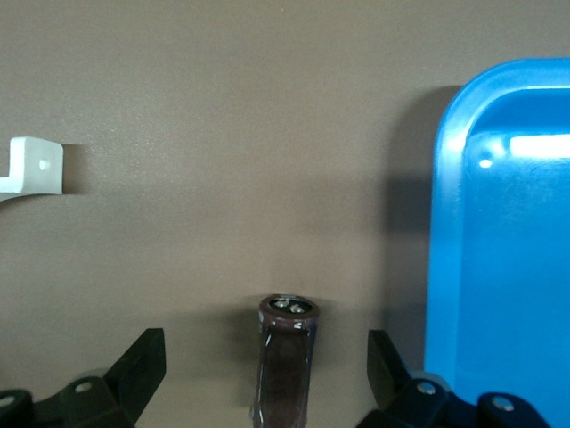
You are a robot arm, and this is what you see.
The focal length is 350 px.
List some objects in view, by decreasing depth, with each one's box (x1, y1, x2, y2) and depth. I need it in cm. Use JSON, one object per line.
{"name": "blue plastic tray", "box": [425, 59, 570, 428], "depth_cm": 18.0}
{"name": "white plastic bracket", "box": [0, 136, 63, 202], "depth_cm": 15.7}

